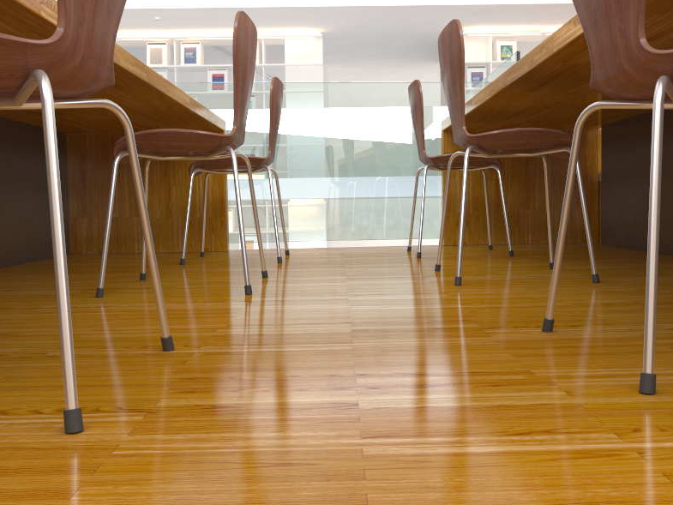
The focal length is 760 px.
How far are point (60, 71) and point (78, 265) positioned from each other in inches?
83.9

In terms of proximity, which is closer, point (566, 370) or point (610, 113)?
point (566, 370)

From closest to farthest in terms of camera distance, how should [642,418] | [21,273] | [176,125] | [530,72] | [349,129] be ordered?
[642,418]
[530,72]
[21,273]
[176,125]
[349,129]

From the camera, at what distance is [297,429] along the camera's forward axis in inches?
29.2

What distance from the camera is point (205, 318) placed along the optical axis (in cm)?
148

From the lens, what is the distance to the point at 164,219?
11.6 ft

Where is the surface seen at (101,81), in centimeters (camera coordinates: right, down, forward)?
(-31, -23, 100)

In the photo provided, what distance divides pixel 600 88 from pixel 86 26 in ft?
2.37

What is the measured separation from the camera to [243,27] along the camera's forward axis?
1.86 meters

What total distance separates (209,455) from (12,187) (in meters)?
2.56

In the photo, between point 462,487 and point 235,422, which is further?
point 235,422

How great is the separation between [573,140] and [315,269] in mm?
1420

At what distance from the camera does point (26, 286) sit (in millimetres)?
2139

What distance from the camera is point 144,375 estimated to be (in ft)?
3.25

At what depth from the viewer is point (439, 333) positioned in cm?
126

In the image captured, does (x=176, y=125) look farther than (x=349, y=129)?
No

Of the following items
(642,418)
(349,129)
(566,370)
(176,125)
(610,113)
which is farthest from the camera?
(349,129)

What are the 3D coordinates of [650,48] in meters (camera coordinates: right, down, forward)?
(0.38, -0.25, 0.92)

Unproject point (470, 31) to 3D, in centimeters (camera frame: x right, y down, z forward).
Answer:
(167, -275, 940)

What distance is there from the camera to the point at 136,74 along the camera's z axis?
1.99m

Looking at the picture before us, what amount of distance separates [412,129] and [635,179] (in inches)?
42.8

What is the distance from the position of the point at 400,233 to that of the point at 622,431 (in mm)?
3039

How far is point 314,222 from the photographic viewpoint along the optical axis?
3.70m
